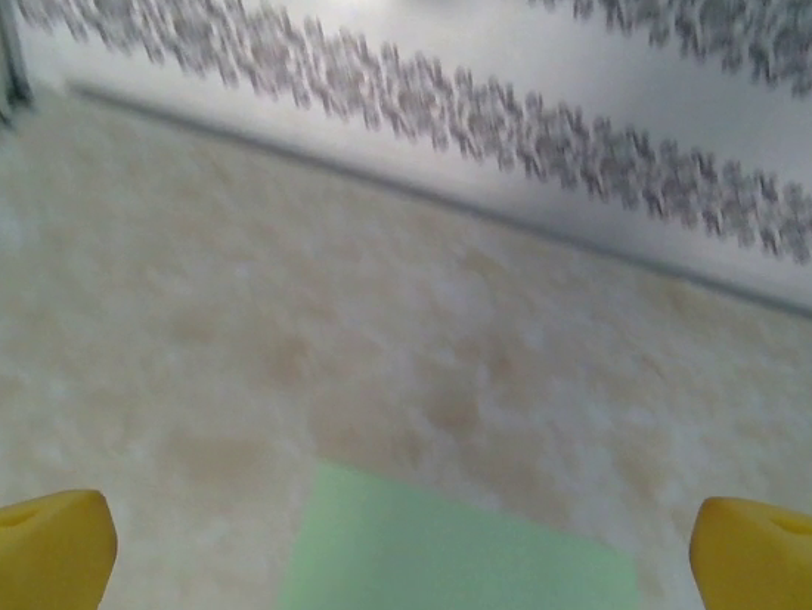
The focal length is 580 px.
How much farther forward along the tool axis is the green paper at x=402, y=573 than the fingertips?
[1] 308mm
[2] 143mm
2

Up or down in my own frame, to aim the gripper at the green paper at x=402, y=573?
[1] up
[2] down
2

